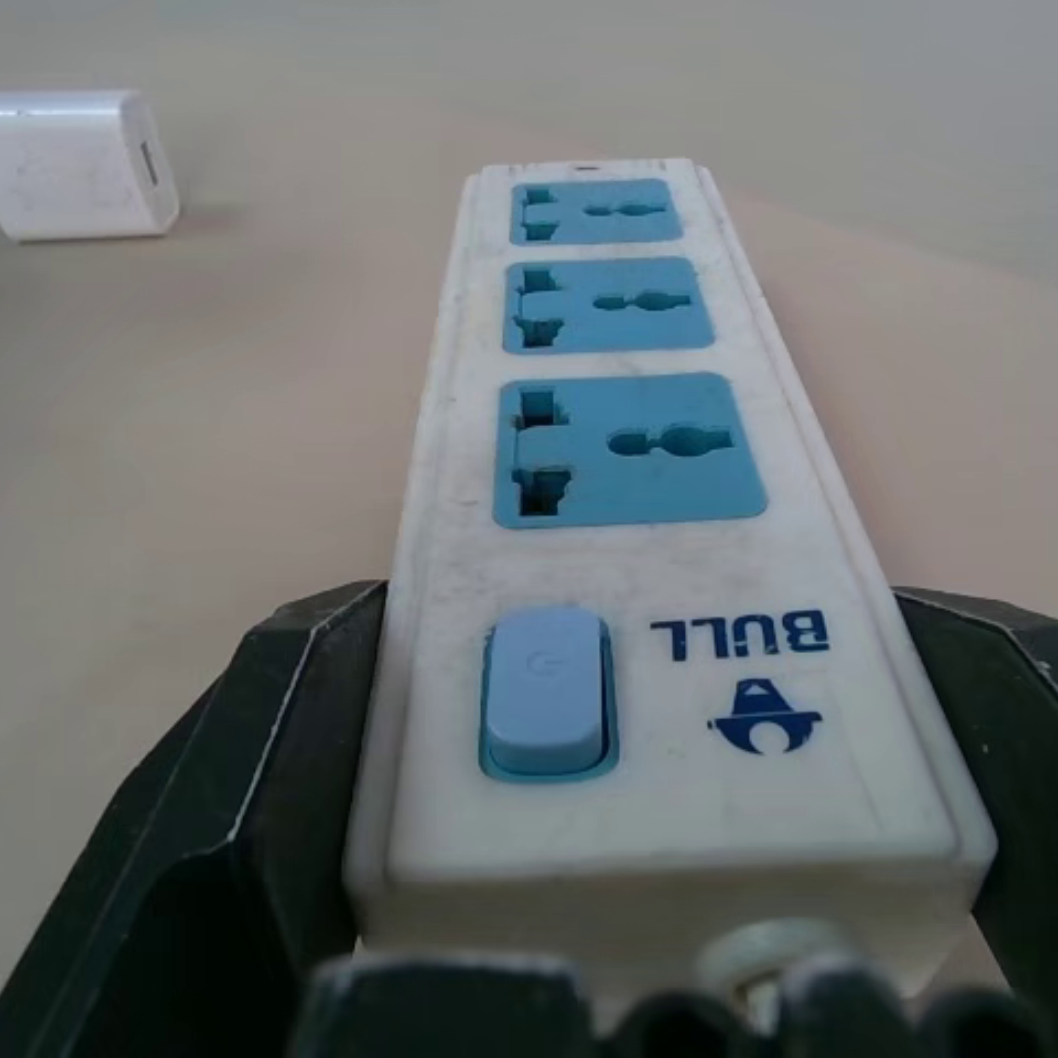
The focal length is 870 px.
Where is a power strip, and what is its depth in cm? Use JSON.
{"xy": [660, 739], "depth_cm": 7.8}
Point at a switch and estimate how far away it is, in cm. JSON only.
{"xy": [543, 710], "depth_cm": 7.6}
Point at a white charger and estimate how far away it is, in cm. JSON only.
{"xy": [67, 164], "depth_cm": 20.8}
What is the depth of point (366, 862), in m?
0.07
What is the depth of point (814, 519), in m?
0.10
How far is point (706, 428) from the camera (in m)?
0.11
